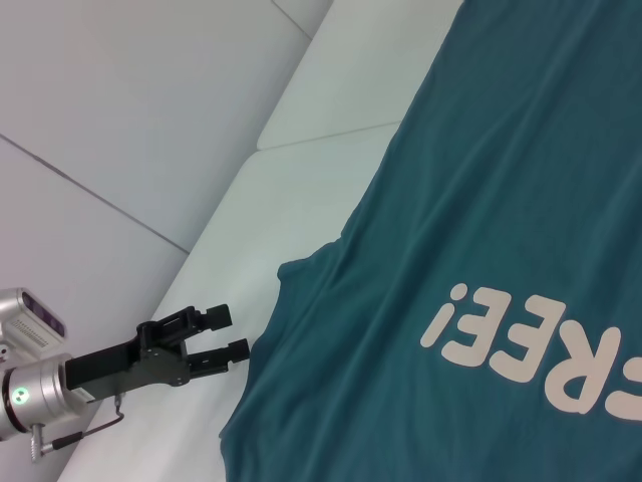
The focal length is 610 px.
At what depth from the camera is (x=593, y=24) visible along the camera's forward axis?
470 mm

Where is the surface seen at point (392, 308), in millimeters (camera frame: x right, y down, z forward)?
(49, 49, 455)

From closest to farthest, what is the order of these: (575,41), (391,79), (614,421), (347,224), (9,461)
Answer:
(614,421)
(575,41)
(347,224)
(391,79)
(9,461)

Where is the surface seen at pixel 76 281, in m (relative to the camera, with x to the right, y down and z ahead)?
(-0.338, 0.052, 0.828)

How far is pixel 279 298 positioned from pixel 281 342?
0.05 meters

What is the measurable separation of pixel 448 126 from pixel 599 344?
0.27 m

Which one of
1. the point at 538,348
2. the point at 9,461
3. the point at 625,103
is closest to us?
the point at 538,348

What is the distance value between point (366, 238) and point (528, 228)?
16.0 cm

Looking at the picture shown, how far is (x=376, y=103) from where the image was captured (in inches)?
26.72

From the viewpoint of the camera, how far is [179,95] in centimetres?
87.6

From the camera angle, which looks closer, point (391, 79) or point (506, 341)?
point (506, 341)

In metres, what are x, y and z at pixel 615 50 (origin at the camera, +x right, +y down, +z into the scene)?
(0.205, -0.137, 0.437)

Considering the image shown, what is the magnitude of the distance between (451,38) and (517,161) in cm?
22.2

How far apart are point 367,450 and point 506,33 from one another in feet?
1.25

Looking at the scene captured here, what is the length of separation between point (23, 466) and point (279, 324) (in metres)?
0.47

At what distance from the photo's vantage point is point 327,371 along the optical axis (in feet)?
1.56

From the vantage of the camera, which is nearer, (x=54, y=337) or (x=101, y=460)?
(x=54, y=337)

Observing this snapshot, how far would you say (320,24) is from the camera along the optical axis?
99.5cm

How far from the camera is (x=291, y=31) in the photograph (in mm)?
967

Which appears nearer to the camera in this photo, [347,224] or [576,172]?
[576,172]

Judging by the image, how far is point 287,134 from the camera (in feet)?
2.73

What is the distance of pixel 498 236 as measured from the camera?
1.394ft

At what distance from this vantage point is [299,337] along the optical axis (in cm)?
52.8
